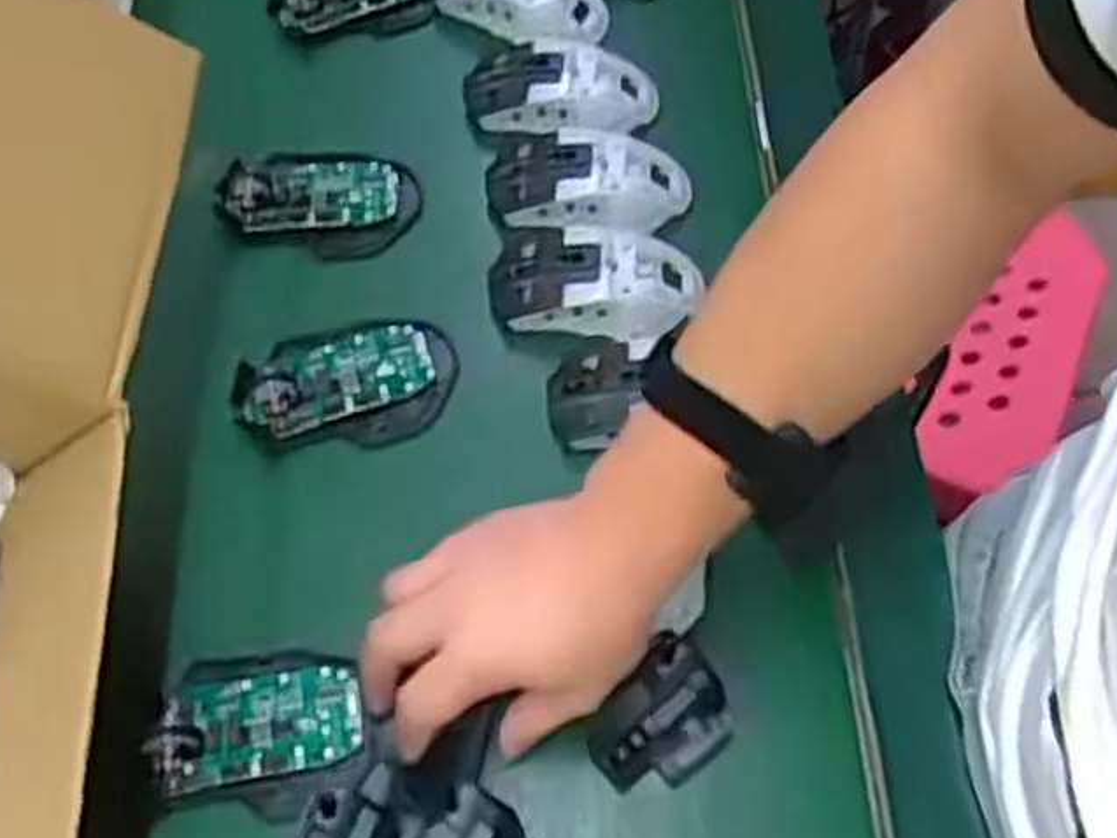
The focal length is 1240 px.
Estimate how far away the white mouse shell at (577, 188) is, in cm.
71.0
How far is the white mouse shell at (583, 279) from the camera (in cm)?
68.1
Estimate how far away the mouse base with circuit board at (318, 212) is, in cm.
73.1
